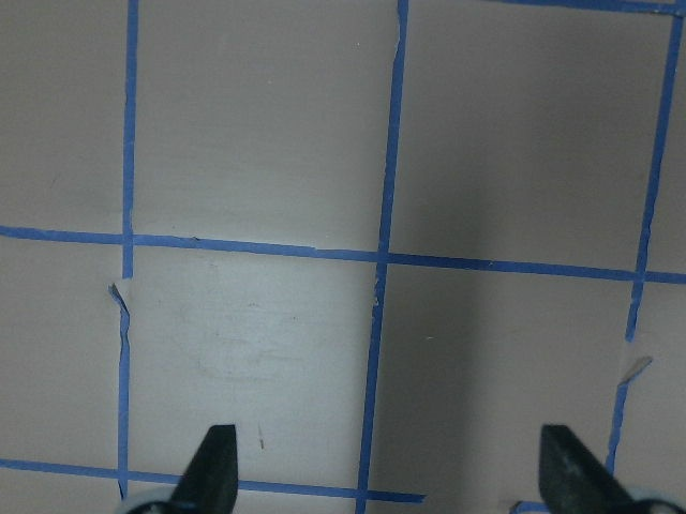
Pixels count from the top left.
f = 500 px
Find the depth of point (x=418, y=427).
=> 486mm
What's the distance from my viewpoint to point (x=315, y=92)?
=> 448mm
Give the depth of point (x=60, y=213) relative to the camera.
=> 467mm
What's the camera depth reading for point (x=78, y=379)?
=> 486mm
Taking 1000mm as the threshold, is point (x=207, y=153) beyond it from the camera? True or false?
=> false
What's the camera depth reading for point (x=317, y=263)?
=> 468mm
